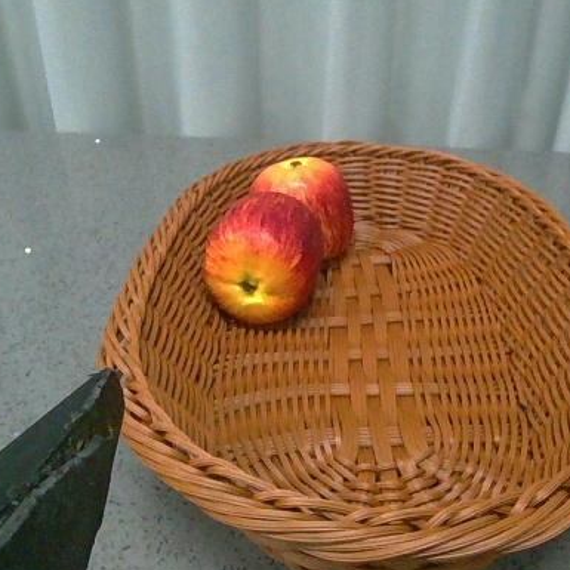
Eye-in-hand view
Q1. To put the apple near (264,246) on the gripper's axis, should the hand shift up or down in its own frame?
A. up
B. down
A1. B

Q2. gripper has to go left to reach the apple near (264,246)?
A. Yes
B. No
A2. A

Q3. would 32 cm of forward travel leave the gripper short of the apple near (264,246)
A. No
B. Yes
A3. A

